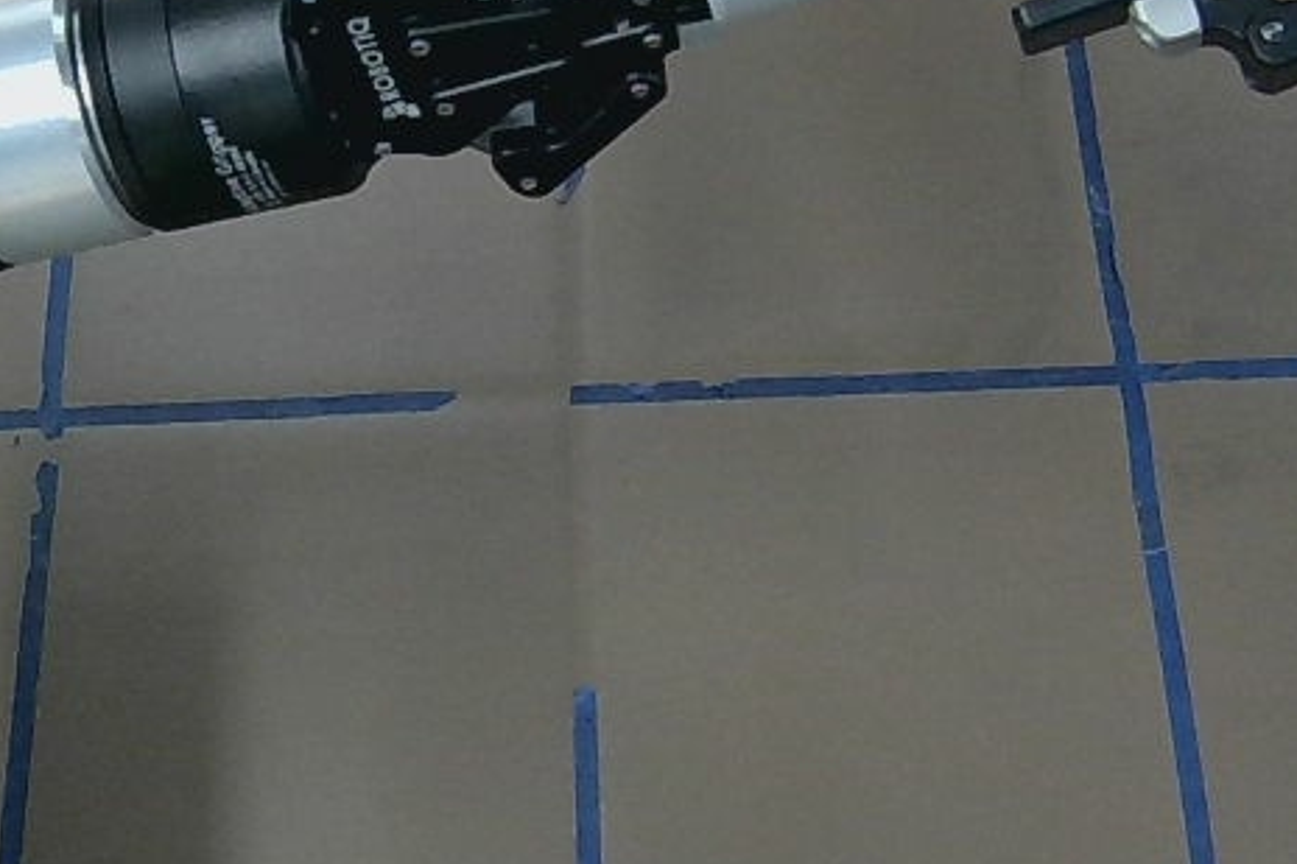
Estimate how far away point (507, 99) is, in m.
0.52
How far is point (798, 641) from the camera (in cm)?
83.3
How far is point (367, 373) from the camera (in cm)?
89.6
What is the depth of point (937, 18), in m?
0.95
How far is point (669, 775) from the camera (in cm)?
81.0
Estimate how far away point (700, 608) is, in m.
0.84
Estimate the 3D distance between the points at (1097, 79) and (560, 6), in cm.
52.8
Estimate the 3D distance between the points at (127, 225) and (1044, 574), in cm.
47.3
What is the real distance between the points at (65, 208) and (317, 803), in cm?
37.2
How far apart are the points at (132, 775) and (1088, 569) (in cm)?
41.6
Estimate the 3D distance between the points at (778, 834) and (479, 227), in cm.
31.5
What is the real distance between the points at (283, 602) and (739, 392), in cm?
22.3
